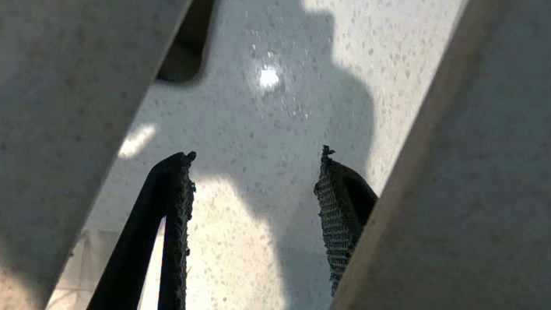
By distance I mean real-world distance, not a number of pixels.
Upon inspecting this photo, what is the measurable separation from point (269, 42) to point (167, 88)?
0.070 m

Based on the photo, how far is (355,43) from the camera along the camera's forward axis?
1.111 ft

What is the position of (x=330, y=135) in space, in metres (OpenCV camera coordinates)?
(0.036, -0.013, 0.351)

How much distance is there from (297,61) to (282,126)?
0.140 feet

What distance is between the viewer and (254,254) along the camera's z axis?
14.24 inches

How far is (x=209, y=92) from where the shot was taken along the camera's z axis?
0.318 m

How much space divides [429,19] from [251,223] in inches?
7.06

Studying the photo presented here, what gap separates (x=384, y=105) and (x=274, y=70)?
3.28 inches

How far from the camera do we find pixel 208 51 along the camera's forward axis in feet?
1.021

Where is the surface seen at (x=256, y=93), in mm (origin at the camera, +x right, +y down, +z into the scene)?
(-13, -39, 327)

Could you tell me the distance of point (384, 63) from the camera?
34.9 cm

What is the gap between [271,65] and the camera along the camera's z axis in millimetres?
325

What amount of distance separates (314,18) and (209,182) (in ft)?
0.406

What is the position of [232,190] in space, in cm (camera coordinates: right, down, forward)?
(-3.0, 2.4, 34.2)

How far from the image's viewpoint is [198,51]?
0.309m

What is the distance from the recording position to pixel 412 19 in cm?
34.7

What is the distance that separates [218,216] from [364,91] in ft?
0.426

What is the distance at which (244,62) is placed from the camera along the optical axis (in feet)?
1.048
